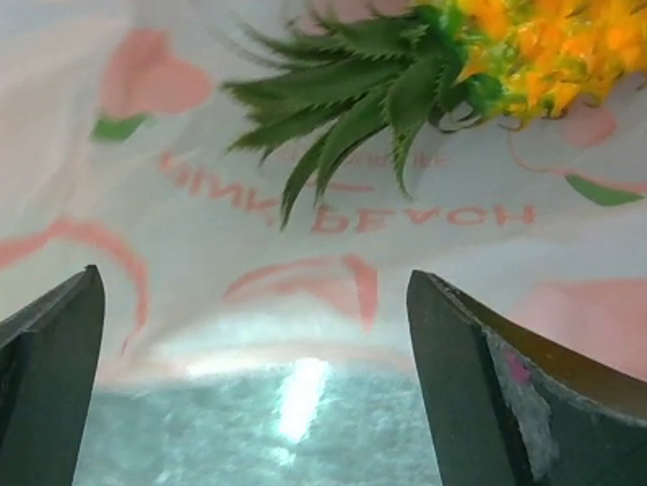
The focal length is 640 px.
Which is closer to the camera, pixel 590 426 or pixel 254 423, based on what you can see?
pixel 590 426

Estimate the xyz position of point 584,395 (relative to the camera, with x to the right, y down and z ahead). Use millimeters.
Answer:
(32, 19, 82)

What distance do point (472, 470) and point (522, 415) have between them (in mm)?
26

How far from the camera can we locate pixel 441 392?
5.04 inches

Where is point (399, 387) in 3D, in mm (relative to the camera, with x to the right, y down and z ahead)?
(38, 73, 333)

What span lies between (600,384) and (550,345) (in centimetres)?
1.6

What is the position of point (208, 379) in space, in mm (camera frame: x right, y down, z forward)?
(-67, 79, 369)

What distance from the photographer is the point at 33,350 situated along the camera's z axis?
3.96 inches

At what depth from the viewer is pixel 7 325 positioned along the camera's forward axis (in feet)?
0.350

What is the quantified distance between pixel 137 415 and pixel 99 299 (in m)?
0.267

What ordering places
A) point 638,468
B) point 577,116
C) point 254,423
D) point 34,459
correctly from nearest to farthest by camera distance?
point 638,468
point 34,459
point 577,116
point 254,423

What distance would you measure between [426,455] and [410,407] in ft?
0.081

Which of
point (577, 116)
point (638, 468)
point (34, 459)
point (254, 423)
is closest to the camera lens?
point (638, 468)

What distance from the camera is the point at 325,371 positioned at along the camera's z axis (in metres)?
0.346

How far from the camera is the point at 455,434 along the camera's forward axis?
0.119 meters

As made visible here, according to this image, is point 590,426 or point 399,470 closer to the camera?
point 590,426

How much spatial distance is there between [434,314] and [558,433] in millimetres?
53

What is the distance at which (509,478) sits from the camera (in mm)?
95

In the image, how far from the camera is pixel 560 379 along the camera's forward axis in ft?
0.293

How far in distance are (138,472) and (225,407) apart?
7.7cm

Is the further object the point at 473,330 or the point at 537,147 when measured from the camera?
the point at 537,147

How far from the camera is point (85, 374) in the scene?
0.432ft

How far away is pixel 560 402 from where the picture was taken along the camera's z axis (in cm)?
8.1
